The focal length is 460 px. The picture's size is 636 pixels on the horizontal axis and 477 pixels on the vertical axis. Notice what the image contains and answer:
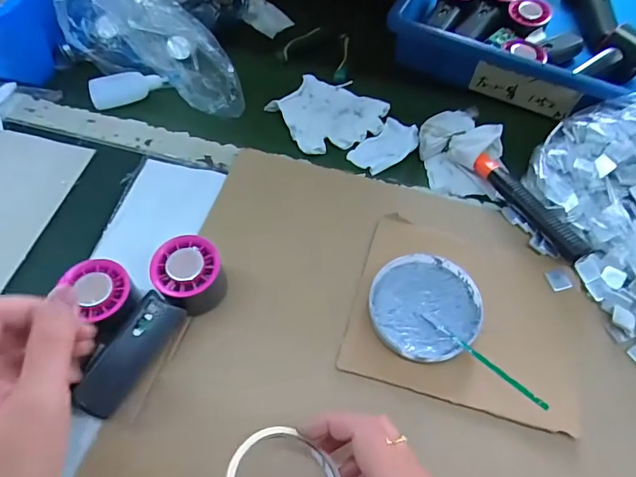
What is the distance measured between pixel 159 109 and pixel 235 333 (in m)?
0.314

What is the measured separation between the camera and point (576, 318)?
0.433 metres

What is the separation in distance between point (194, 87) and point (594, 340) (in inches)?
20.78

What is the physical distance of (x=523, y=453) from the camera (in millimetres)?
386

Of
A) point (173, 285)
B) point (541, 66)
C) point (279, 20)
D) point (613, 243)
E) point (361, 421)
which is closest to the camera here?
point (361, 421)

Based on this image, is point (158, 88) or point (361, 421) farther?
point (158, 88)

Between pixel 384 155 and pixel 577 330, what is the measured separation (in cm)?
27.3

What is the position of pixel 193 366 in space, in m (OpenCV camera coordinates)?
(-0.107, 0.111, 0.406)

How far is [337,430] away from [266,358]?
0.406ft

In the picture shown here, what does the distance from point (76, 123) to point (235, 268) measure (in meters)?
0.277

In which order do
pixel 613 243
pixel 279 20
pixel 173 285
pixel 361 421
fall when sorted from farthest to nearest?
pixel 279 20 → pixel 613 243 → pixel 173 285 → pixel 361 421

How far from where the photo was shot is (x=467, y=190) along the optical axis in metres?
0.521

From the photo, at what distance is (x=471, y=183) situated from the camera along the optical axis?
53.1 cm

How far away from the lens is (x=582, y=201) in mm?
485

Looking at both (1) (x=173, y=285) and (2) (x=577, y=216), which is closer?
(1) (x=173, y=285)

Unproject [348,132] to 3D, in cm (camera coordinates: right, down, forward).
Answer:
(3.6, -12.7, 55.6)

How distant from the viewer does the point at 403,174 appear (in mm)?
538

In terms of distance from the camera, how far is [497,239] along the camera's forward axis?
1.581ft

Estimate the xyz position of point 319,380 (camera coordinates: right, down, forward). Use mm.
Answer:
(2, 123, 404)

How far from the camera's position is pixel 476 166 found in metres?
0.524

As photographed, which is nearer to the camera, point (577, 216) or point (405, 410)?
point (405, 410)

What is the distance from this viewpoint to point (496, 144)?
54.0cm

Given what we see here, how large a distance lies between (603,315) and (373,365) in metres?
0.227
